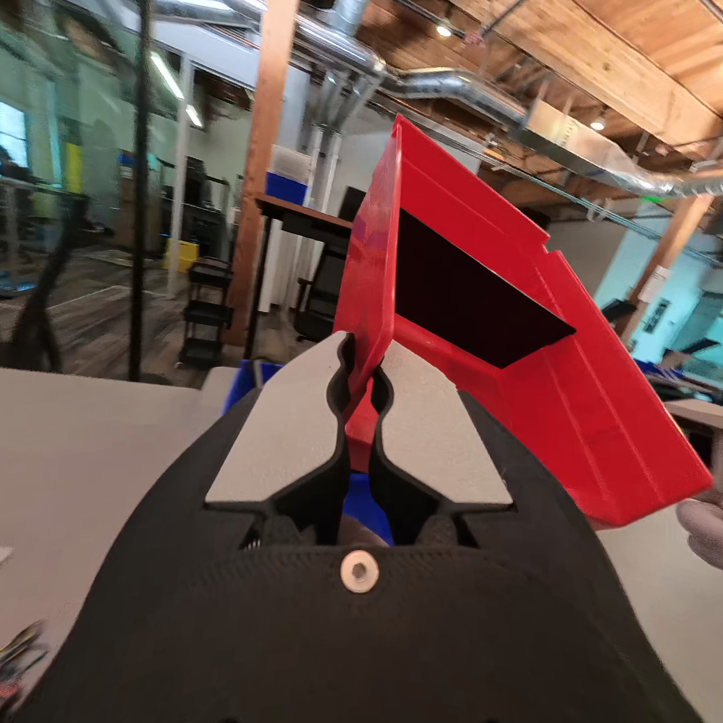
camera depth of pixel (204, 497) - 6 cm.
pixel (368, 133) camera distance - 413 cm.
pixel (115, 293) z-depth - 328 cm.
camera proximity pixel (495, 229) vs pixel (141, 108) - Pixel (495, 229).
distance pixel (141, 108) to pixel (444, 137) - 419 cm.
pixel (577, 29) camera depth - 261 cm.
